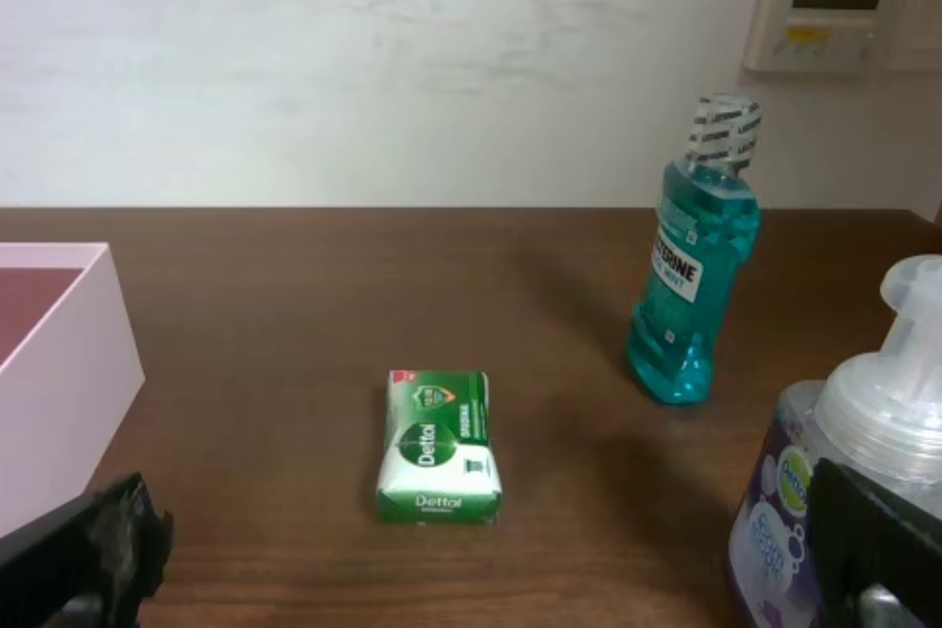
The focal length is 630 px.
Question: With pixel x growing to the right, is the x of the pump bottle at x=890, y=421 minus the x of the green soap packet at x=437, y=485 negative or positive?
Answer: positive

Question: If the camera focused exactly on the teal mouthwash bottle at x=708, y=208, would the pump bottle at x=890, y=421 be blurred because it lies in front of the focus or behind the focus?
Answer: in front of the focus

Question: When the teal mouthwash bottle at x=708, y=208 is spotted after the green soap packet at x=437, y=485 during a straight side-to-side glance across the photo, toward which side, left or right, is the glance moving?
Answer: right

Question: A robot ignoring depth compares the image sizes of the teal mouthwash bottle at x=708, y=208 and the pump bottle at x=890, y=421. Would it underestimate or overestimate the true size of the teal mouthwash bottle at x=708, y=208 relative to the pump bottle at x=890, y=421?
Answer: underestimate

Question: Turning the image 90 degrees clockwise, in which half would the pump bottle at x=890, y=421 land, top or bottom?
Answer: bottom

